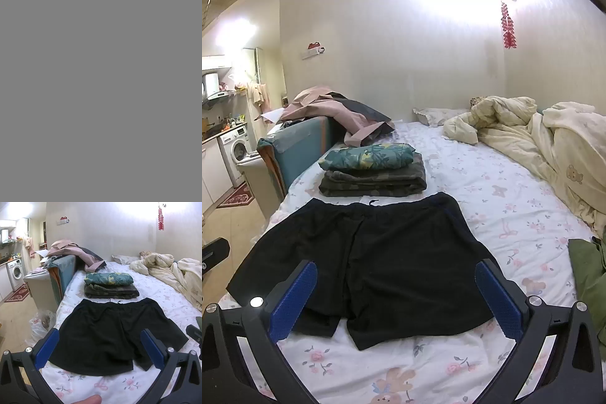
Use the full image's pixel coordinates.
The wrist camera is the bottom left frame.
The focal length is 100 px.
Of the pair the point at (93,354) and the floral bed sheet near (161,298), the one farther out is the floral bed sheet near (161,298).
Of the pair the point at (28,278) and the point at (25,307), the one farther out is the point at (25,307).
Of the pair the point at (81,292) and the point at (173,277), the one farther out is the point at (173,277).
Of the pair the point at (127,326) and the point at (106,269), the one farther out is the point at (106,269).
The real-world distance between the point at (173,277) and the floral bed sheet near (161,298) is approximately 42.1 centimeters.
